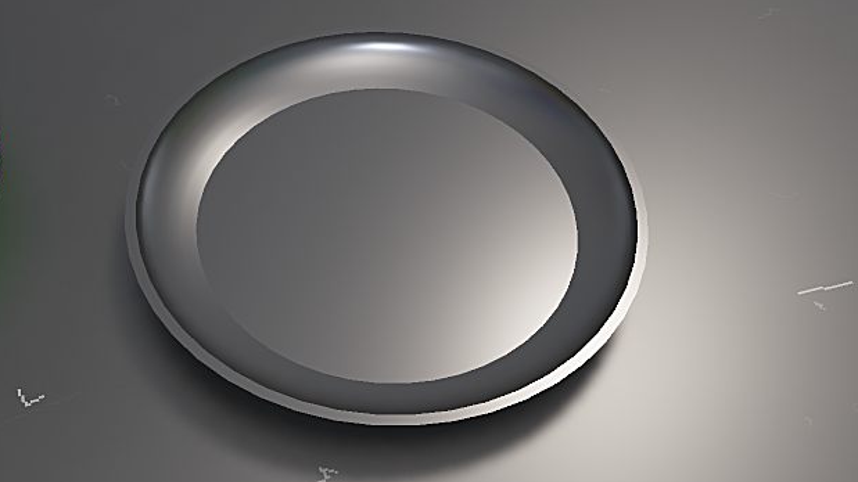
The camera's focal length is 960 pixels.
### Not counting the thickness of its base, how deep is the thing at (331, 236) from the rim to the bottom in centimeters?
1.0

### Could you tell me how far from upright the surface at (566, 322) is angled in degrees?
65

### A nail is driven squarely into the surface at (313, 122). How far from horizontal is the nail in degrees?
90

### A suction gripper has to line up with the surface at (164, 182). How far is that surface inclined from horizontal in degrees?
33

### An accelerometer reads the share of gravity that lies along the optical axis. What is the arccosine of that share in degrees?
39

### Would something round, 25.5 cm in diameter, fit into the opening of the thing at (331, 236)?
no

